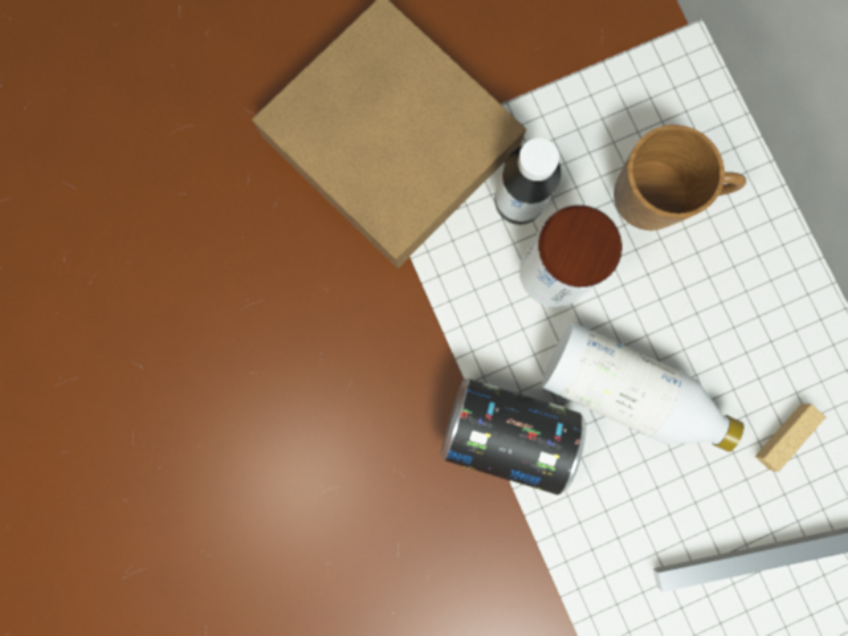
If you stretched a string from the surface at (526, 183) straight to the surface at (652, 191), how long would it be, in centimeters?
16.4 cm
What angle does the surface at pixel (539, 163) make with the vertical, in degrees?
90 deg
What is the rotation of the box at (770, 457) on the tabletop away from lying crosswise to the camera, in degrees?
47 deg
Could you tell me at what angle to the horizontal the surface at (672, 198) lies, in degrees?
0 deg
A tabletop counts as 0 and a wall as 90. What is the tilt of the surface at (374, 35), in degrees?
0 deg
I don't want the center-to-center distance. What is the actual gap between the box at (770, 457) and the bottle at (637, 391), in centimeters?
3.6 cm
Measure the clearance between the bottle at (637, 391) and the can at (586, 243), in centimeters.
1.8 cm
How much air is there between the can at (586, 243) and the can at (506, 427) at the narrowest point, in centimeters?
8.7 cm
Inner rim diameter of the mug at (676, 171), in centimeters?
7.5 cm
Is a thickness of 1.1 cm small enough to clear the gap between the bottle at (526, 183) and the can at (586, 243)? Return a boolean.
True
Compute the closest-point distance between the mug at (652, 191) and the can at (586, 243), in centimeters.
4.5 cm
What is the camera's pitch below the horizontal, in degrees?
83 deg
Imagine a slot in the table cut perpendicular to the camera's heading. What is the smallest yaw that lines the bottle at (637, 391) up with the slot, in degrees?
25 deg
